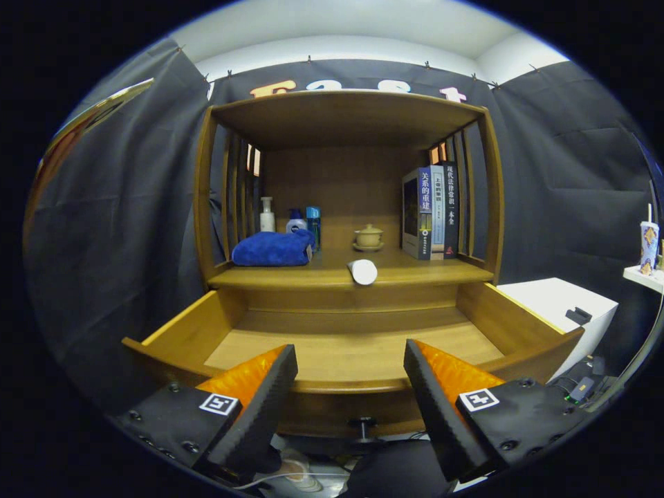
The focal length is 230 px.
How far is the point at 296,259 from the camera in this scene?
519 millimetres

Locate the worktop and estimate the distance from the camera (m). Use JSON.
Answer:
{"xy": [289, 277], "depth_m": 0.453}

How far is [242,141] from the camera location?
21.06 inches

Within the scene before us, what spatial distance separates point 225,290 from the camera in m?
0.45

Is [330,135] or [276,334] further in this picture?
[330,135]

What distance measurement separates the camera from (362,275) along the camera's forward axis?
353 millimetres

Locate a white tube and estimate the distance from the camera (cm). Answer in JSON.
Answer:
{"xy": [362, 271], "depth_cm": 35.3}

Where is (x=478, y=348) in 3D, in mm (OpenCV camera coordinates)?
(268, 212, 316)

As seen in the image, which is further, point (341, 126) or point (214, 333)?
point (341, 126)

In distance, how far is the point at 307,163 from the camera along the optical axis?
737mm

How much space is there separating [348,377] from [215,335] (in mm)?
276

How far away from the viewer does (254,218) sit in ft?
2.25

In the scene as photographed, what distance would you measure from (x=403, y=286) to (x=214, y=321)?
37.8 cm

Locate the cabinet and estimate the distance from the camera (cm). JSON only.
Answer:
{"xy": [344, 207], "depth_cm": 76.1}

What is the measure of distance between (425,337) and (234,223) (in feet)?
1.77

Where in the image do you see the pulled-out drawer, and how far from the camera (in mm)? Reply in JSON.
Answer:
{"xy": [344, 349], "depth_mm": 384}

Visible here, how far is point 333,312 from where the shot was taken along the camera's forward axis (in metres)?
0.53

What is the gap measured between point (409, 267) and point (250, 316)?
1.331ft

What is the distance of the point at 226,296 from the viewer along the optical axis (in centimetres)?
44.9

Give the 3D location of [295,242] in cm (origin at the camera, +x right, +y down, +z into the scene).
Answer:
(-8.8, -1.9, 54.4)

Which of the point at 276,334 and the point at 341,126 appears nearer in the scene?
the point at 276,334
